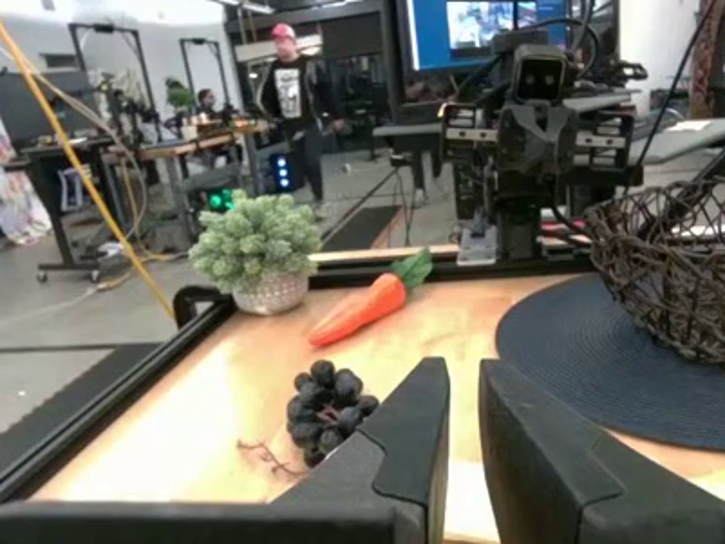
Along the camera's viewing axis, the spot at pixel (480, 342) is 22.4 in out.
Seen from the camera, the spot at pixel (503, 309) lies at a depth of 25.3 in.
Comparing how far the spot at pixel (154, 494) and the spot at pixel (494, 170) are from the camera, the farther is the spot at pixel (494, 170).
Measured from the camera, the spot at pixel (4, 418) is 99.0 in away.
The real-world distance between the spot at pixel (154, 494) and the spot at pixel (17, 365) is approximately 123.6 in.
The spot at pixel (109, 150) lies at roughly 184.0 in from the camera.
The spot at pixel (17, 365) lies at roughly 121.6 in from the camera.
